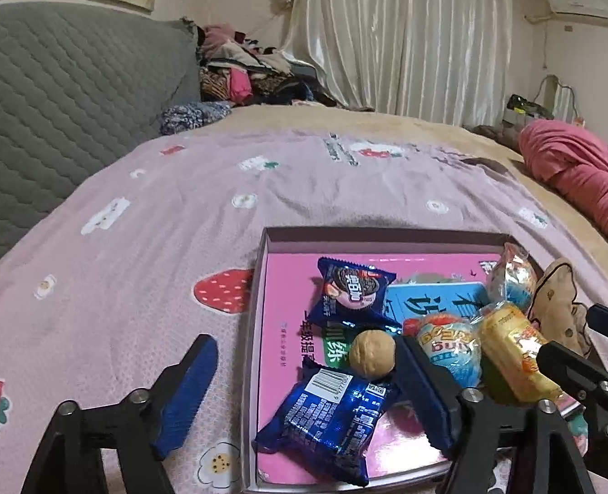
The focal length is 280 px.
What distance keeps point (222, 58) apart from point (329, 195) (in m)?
1.524

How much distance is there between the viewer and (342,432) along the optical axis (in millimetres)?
122

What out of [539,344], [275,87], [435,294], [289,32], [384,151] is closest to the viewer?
[539,344]

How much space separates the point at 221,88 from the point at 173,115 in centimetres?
55.1

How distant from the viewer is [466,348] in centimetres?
13.8

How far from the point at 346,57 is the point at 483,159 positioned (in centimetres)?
195.5

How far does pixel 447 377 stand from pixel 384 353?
8.8cm

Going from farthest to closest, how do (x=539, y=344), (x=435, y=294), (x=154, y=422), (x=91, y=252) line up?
(x=91, y=252) > (x=435, y=294) > (x=539, y=344) > (x=154, y=422)

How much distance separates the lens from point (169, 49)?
91.0 centimetres

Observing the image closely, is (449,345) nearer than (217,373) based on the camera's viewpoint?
Yes

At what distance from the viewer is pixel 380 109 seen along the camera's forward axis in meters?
2.254

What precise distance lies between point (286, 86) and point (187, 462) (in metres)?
1.793

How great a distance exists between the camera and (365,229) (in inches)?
11.05

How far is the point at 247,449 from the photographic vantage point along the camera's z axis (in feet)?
0.373

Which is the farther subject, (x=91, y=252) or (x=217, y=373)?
(x=91, y=252)

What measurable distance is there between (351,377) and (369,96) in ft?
8.301

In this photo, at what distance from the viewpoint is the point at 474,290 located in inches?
9.71

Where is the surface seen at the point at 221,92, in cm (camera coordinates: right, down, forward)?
(-44.8, -84.5, 131.6)

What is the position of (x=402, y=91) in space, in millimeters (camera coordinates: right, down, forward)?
(864, -1393, 2119)

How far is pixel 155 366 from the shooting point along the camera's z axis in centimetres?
16.9

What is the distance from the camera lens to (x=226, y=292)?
0.781 ft

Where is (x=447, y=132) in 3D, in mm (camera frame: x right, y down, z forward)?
(640, -522, 1068)

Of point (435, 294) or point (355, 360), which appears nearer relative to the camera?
point (355, 360)
